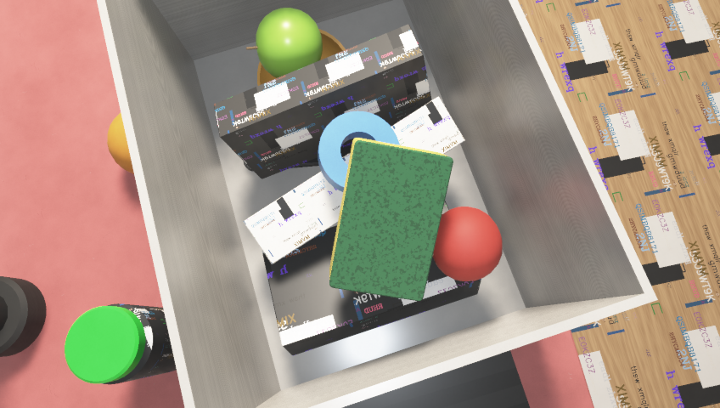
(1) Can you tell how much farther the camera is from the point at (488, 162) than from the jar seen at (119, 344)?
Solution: 89 mm
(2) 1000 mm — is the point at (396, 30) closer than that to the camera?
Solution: yes
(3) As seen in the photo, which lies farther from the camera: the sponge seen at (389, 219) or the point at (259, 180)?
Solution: the point at (259, 180)
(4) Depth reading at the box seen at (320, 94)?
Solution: 408 mm
